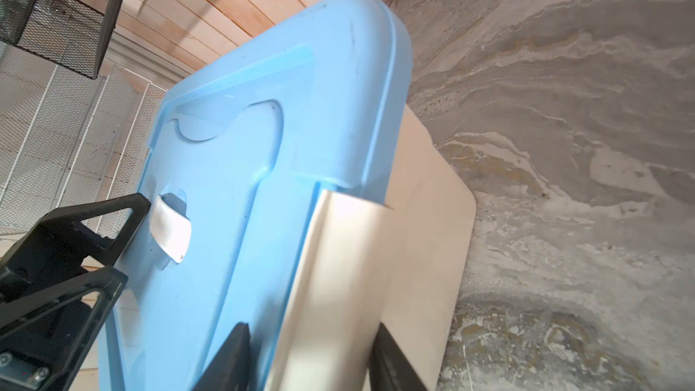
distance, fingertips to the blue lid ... 7.6 centimeters
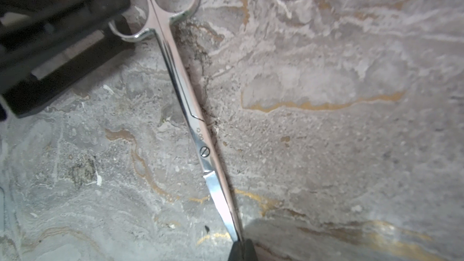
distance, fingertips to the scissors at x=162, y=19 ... 13.1 centimeters
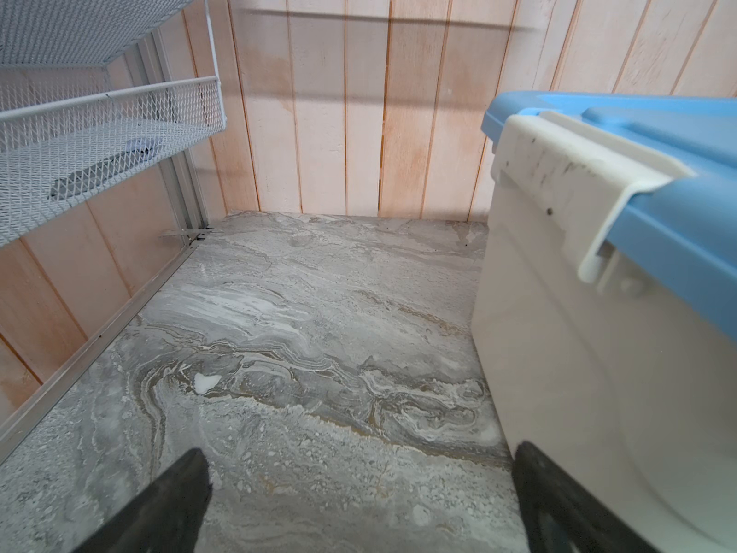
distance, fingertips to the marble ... 18.2 centimeters
